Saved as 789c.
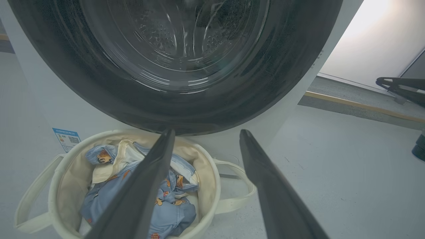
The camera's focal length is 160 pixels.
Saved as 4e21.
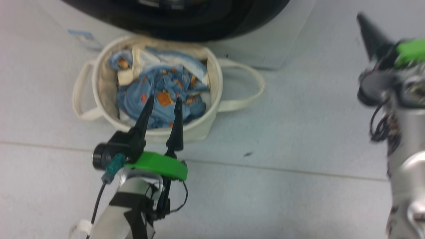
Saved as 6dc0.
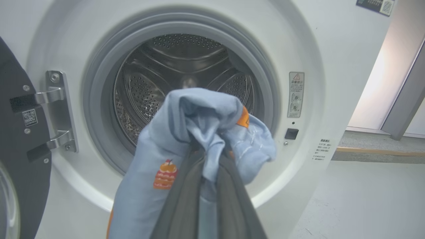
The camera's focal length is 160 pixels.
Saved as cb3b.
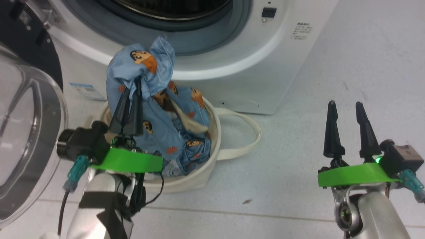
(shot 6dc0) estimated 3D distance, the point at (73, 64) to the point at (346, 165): 1536 mm
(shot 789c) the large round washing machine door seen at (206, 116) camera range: 348 mm
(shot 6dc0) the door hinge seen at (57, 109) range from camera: 243 mm
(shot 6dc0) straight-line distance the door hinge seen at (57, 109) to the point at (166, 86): 386 mm
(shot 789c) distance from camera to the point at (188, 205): 333 mm
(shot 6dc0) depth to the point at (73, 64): 228 mm
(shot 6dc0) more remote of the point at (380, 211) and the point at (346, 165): the point at (346, 165)
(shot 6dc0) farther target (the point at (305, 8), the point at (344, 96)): the point at (344, 96)
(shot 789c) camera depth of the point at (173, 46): 335 mm
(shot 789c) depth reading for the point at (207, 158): 387 mm
